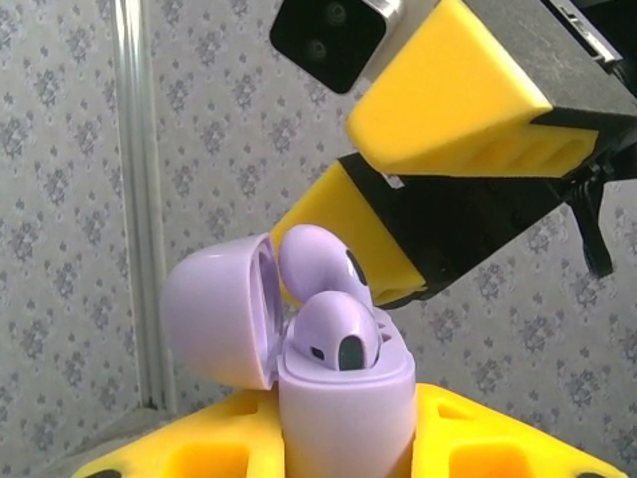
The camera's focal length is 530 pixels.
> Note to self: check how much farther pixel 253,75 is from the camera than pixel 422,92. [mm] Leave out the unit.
667
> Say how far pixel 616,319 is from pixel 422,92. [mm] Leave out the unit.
651
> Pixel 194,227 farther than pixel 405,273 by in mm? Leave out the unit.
666
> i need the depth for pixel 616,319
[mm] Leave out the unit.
637
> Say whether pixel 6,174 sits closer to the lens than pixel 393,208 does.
no
